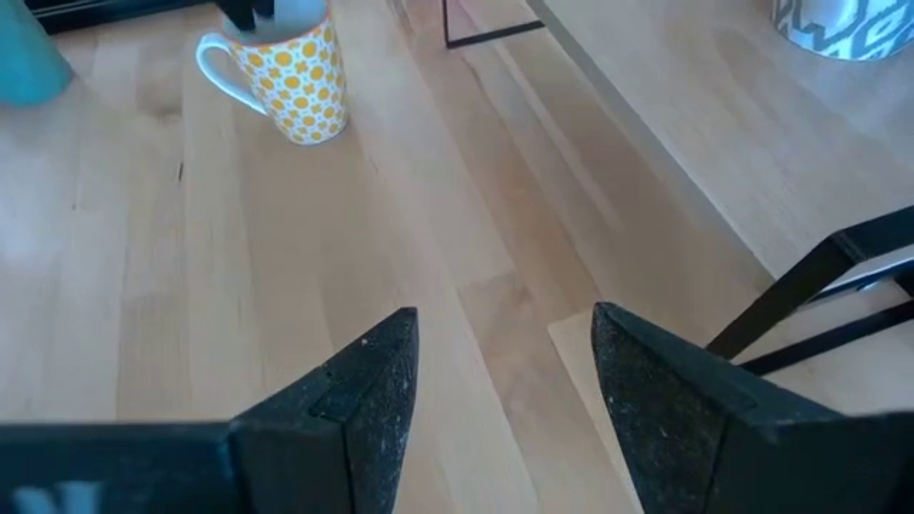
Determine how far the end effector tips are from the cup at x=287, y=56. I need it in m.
Straight-line range from the fingertips to the cup at x=287, y=56: 0.313 m.
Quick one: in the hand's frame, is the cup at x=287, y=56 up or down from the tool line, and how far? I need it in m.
The up/down move of the end effector in its own frame that lines it up with the cup at x=287, y=56 is 0.074 m up.
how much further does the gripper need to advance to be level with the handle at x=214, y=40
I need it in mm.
For the fingertips to be even with the handle at x=214, y=40, the arm must advance 285 mm.
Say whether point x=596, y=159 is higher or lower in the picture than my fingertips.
Point x=596, y=159 is higher in the picture.
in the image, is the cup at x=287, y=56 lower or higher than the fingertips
The cup at x=287, y=56 is higher in the image.
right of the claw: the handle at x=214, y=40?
no
